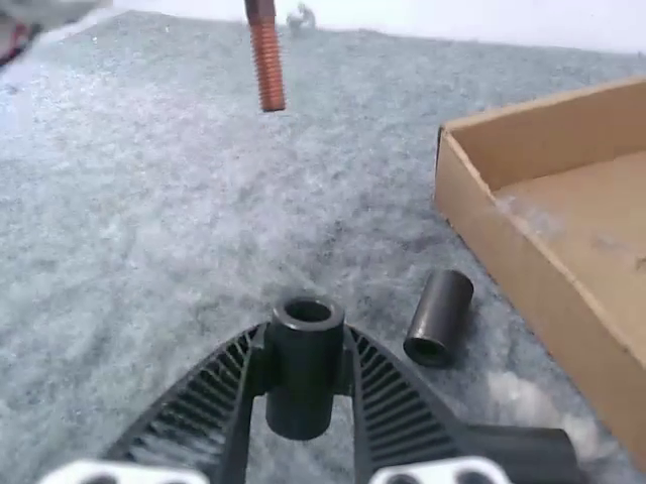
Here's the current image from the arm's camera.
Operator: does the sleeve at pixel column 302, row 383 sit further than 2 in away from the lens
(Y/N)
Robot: Y.
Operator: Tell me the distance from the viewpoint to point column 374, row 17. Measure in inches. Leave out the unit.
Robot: 17.8
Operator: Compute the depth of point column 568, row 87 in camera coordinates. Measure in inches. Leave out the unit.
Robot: 12.5
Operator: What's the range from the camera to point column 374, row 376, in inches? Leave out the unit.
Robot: 3.9
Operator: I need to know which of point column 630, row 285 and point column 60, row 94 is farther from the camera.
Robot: point column 60, row 94
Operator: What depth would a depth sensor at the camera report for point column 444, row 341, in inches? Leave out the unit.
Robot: 6.1
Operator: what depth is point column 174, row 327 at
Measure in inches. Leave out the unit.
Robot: 7.4
